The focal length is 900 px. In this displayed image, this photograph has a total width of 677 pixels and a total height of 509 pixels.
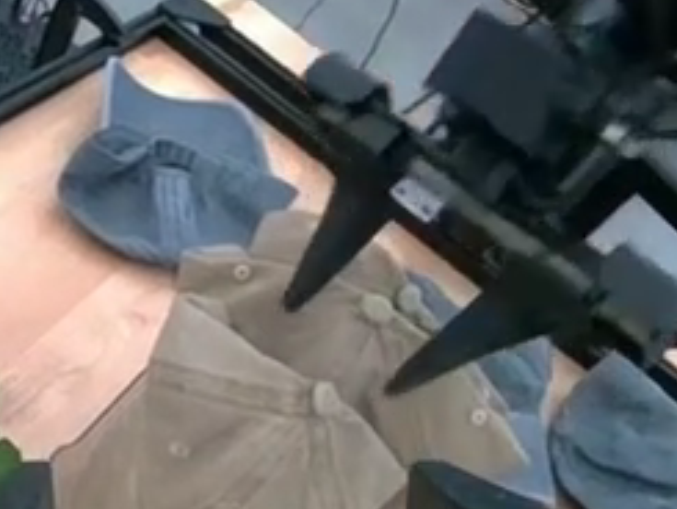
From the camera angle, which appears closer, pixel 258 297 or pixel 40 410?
pixel 258 297

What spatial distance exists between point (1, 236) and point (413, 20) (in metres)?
3.02

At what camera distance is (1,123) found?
715 mm

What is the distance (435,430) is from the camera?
478 millimetres

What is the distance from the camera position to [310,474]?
0.41m

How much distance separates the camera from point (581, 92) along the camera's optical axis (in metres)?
0.34

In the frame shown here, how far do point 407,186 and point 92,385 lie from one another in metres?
0.30

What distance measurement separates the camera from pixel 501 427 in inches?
19.24

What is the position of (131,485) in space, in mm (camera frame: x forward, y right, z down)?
(408, -97, 109)

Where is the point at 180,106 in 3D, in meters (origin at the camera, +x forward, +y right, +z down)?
(0.851, -0.150, -0.140)

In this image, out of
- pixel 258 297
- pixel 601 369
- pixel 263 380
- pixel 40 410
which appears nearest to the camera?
pixel 263 380

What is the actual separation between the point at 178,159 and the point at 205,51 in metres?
0.19

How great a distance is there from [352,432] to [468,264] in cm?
50.8

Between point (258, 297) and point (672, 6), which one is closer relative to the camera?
point (672, 6)

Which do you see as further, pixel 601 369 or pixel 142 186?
pixel 601 369

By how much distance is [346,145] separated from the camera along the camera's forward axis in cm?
40.0

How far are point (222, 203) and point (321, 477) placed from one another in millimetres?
384

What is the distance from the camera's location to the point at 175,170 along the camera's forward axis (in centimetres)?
76.1

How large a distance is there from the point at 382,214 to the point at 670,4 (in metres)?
0.13

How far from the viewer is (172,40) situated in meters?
0.92

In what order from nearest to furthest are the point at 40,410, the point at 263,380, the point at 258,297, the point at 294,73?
1. the point at 263,380
2. the point at 258,297
3. the point at 40,410
4. the point at 294,73

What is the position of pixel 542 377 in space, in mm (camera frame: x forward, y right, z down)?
(787, 163, 104)

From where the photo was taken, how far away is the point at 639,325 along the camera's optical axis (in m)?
0.35
